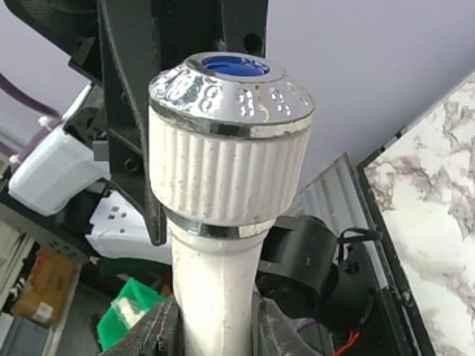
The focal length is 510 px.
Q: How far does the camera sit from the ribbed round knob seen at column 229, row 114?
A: 9.8 cm.
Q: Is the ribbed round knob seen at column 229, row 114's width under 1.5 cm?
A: No.
